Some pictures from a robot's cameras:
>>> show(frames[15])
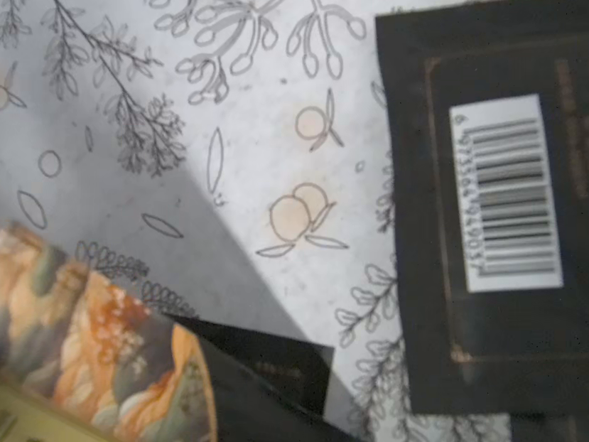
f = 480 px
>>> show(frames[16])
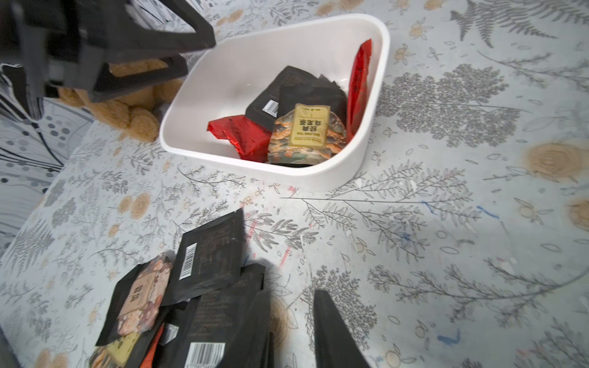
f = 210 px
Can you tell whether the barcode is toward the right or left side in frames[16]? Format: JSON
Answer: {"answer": "left"}
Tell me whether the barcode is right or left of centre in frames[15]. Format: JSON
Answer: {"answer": "right"}
